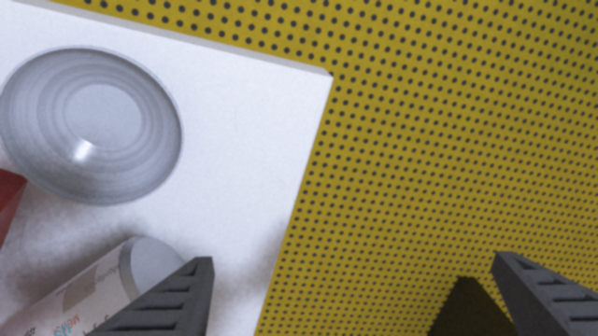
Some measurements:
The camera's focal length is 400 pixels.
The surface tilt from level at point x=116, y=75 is 32°.
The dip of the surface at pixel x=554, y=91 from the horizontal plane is 0°.
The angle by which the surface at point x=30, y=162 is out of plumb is 29°.
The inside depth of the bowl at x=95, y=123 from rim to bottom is 1 inch.
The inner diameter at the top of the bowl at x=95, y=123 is 4 inches.
